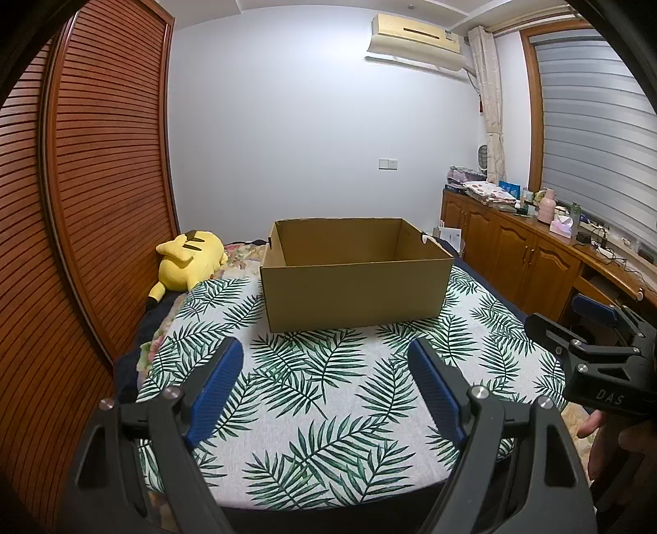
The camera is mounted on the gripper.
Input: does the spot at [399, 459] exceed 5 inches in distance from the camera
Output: yes
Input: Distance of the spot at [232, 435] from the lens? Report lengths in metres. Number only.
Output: 0.24
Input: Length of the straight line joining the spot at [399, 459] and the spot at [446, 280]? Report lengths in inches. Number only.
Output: 12
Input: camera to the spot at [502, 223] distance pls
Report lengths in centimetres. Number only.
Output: 143
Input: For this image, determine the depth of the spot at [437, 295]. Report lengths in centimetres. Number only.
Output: 41
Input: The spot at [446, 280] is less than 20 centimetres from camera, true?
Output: no
